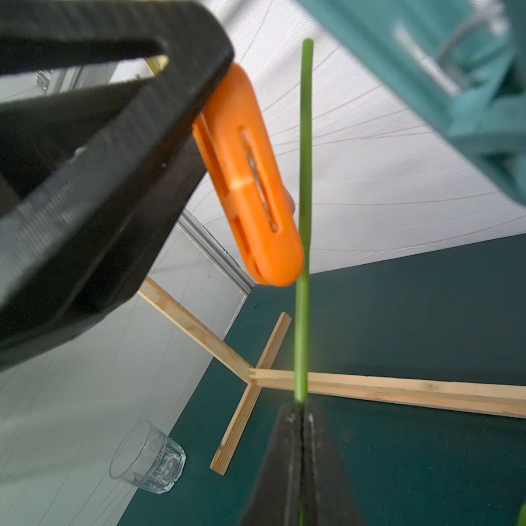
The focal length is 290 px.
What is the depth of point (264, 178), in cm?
8.4
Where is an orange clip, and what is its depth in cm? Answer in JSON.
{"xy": [229, 128], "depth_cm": 7.9}
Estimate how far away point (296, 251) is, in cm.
9.0
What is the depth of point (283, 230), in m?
0.086
